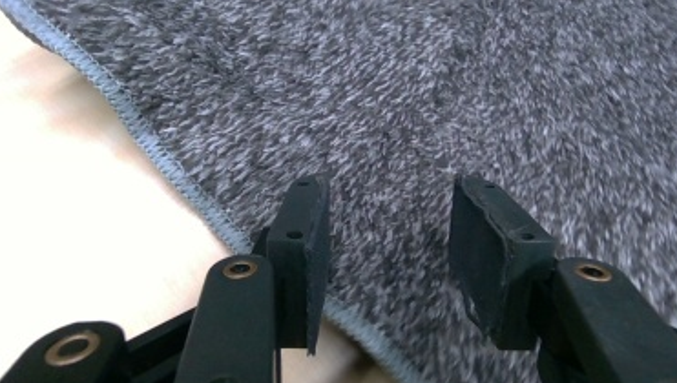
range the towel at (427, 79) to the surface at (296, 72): 0.043 m
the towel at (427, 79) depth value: 0.129 m
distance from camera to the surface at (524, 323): 0.070 m
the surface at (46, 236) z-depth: 0.107 m
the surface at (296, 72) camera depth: 0.126 m
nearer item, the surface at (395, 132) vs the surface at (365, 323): the surface at (365, 323)
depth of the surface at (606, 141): 0.127 m
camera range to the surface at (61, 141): 0.119 m
